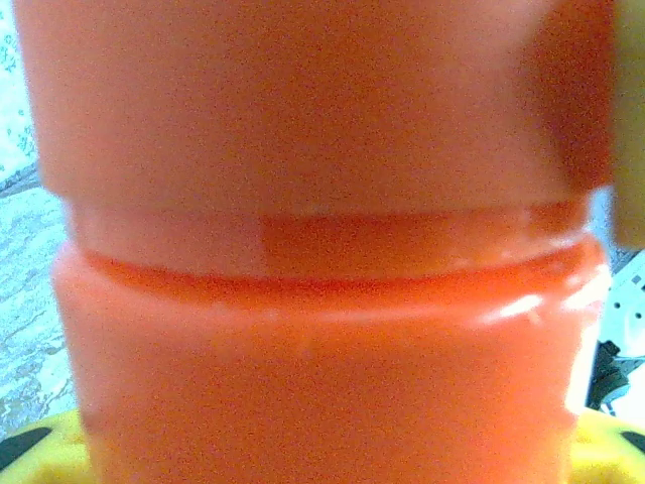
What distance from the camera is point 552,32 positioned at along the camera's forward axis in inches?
1.65

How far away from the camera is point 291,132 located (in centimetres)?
4.2

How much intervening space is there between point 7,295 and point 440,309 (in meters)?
0.532

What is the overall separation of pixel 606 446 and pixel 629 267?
0.389 metres

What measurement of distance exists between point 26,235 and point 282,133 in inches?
23.66

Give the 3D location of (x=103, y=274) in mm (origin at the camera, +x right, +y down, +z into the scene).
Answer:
(-30, 4, 52)

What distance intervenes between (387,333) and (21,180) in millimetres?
720

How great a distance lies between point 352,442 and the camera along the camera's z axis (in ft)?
0.156

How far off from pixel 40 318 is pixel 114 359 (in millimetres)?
467

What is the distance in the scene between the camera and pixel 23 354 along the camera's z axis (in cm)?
38.5

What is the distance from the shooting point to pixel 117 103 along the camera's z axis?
0.044 metres

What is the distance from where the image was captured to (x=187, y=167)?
0.145ft

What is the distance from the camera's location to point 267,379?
1.80 inches

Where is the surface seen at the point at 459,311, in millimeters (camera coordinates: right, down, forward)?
(16, 8, 47)

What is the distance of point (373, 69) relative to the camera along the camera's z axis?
4.0 cm

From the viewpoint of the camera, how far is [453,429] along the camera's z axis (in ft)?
0.160

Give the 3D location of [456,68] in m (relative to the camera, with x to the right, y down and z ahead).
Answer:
(0.013, -0.018, 0.041)

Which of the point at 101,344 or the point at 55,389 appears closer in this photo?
the point at 101,344

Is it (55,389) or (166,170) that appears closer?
(166,170)

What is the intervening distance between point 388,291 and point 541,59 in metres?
0.031

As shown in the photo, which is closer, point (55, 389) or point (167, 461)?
point (167, 461)
